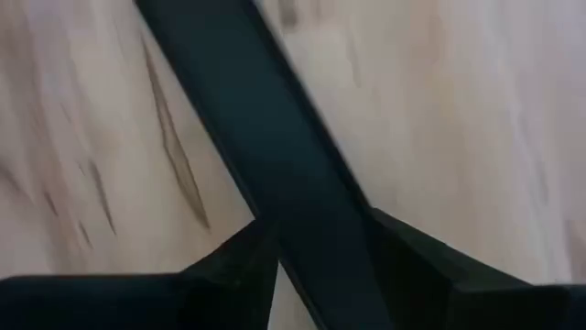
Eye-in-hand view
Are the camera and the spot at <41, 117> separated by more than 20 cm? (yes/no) No.
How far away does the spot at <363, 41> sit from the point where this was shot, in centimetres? 15.5 cm.
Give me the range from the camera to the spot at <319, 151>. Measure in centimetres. 15.2 cm.
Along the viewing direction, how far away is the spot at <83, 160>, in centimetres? 14.2 cm.
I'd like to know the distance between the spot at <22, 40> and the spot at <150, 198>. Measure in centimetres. 9.4 cm.
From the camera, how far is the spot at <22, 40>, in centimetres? 13.8 cm.
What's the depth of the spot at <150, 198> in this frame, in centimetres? 14.6 cm.
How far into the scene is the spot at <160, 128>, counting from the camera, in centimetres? 14.7 cm.
